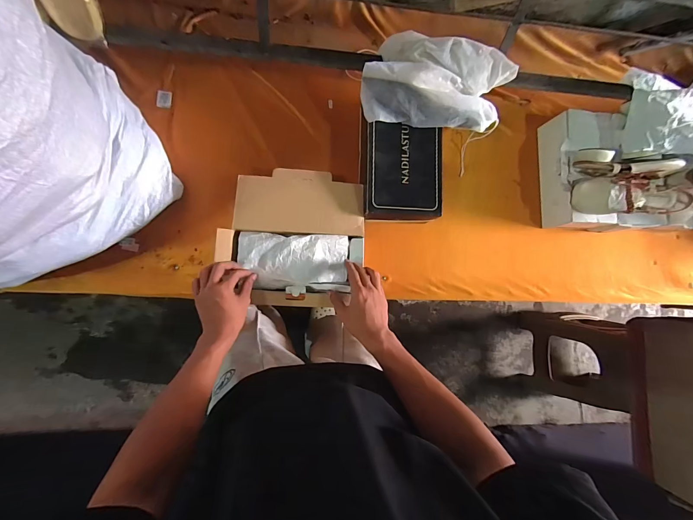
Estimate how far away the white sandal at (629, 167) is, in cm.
71.9
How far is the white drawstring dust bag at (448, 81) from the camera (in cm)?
64.9
